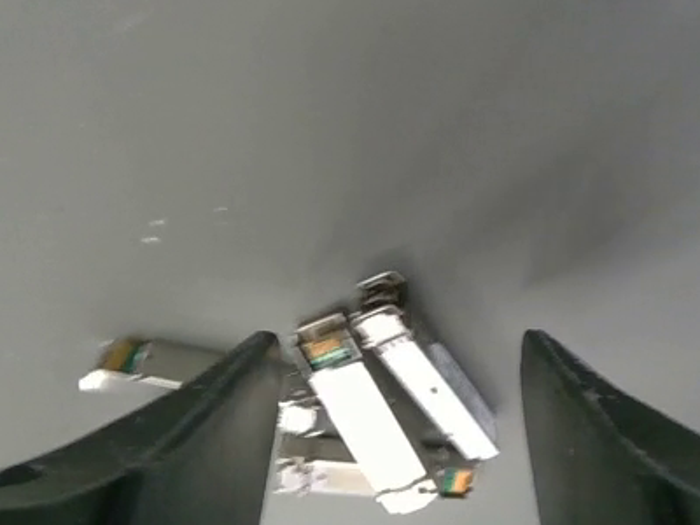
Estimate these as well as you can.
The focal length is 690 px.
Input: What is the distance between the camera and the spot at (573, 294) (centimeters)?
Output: 15.8 cm, roughly.
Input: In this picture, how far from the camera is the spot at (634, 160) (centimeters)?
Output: Close to 13.7 cm.
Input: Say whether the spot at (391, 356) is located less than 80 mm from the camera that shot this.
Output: No.
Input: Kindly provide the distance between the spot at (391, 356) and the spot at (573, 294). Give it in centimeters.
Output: It's about 4.5 cm.
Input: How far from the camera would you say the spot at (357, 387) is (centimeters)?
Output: Close to 16.6 cm.
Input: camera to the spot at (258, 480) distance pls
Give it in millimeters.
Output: It's roughly 129 mm from the lens.
